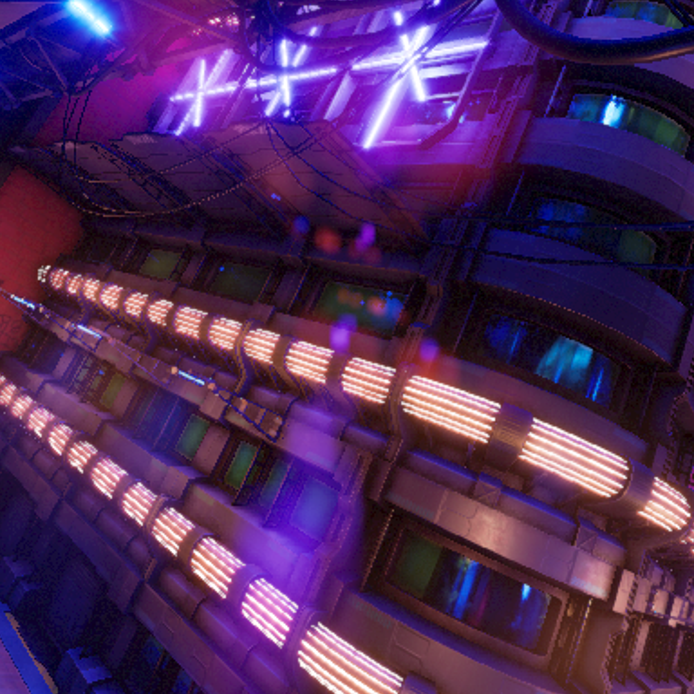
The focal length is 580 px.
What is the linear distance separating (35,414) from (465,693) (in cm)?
1592

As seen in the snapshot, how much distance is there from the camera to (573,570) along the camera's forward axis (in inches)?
425

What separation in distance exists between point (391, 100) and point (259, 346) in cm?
765

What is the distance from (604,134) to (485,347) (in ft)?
17.4

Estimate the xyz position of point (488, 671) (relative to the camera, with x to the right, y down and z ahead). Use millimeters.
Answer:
(2368, 5304, 10324)

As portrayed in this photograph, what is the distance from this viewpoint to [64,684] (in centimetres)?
1442

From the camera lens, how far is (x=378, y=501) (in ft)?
37.2

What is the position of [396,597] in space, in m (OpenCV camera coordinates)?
(0.92, 4.49, 11.22)

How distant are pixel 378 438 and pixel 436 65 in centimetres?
1039

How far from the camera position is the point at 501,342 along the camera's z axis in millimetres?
12164

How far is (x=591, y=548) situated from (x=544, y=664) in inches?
89.0

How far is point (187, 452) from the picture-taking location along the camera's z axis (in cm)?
1641

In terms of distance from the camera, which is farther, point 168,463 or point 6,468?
point 6,468

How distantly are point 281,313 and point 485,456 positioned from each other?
676cm

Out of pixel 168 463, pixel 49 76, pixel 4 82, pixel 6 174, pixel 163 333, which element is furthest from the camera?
pixel 49 76

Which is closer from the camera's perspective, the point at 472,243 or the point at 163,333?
the point at 472,243

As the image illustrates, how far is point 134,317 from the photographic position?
63.1 feet

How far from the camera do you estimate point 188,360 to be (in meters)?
17.3

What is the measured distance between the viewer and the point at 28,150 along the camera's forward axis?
68.6 ft

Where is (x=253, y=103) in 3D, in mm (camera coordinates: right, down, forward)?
(-3552, -9326, 21114)

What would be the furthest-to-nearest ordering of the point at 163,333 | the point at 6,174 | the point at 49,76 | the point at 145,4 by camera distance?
the point at 49,76
the point at 6,174
the point at 163,333
the point at 145,4

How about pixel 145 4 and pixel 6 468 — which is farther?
pixel 6 468

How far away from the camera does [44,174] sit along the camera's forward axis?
23.9 metres
